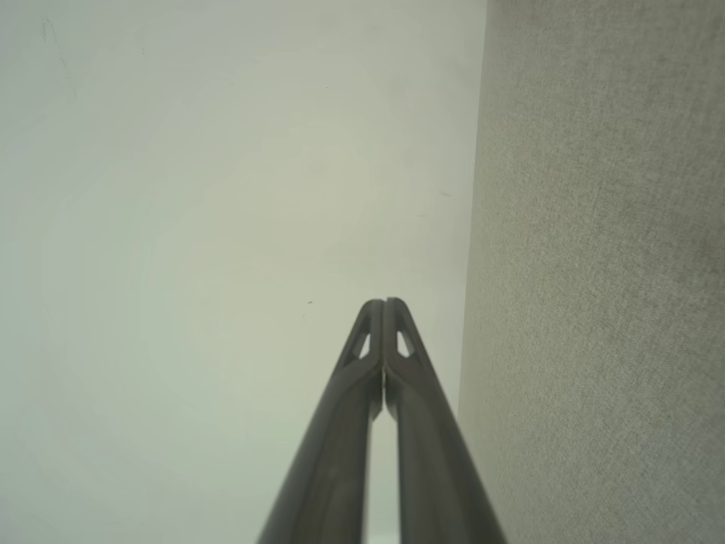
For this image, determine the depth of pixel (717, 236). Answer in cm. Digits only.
11.9

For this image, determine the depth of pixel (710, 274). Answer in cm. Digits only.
12.2

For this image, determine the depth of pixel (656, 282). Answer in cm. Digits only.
14.7

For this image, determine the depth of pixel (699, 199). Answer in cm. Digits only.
12.6

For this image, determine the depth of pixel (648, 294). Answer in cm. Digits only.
15.2

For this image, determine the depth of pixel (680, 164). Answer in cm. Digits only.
13.5

